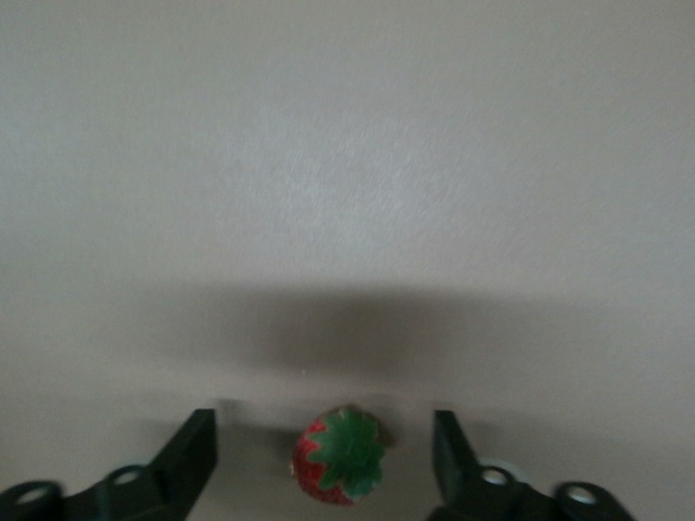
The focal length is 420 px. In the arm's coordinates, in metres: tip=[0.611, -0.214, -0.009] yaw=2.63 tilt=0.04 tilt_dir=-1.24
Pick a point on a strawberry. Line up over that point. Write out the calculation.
Strawberry: at (339, 453)
Going straight down, the gripper lands at: (324, 424)
Error right in the picture: about 0.008 m
Error up in the picture: about 0.001 m
Picture right, in the arm's axes = (cos(yaw), sin(yaw)) = (cos(2.63), sin(2.63)) = (-0.872, 0.490)
Picture up, in the arm's axes = (-sin(yaw), cos(yaw)) = (-0.490, -0.872)
Move = error right * picture right + error up * picture up = 0.008 * (-0.872, 0.490) + 0.001 * (-0.490, -0.872) = (-0.007, 0.003) m
Target = tip + move = (0.611, -0.214) + (-0.007, 0.003) = (0.604, -0.211) m
Length of the move = sqrt((-0.007)^2 + 0.003^2) = 0.008 m
Lined up before the move (within 0.02 m)? 0.008 < 0.02, so yes
